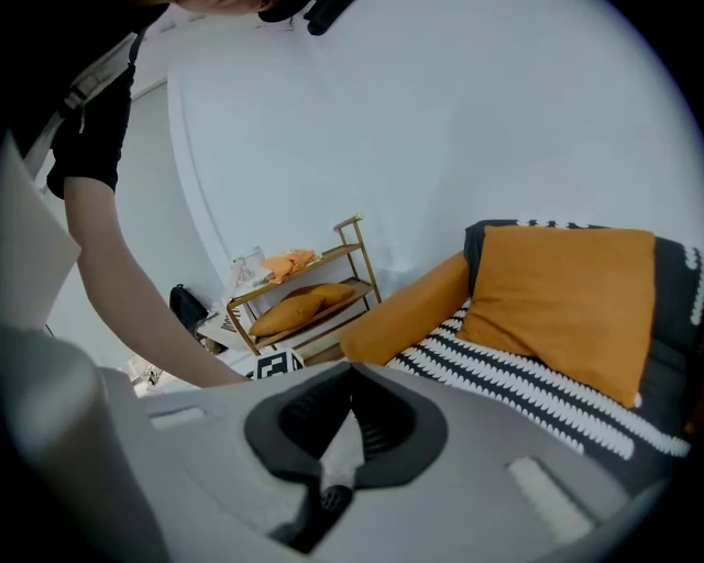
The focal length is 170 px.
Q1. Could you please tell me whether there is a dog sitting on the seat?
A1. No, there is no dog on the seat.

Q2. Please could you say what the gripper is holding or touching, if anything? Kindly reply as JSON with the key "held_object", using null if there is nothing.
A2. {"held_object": "a slim object with a pale, pointed tip and a black lower part"}

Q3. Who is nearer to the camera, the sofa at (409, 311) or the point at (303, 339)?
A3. Pretty sure it's the sofa at (409, 311).

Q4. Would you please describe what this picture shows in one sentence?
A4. A wide-angle view from a gripper shows a pale-walled room with an orange and dark sofa bearing an orange cushion and a black-and-white patterned cloth, a shelf rack with orange items on it, and a person's arm on the left.

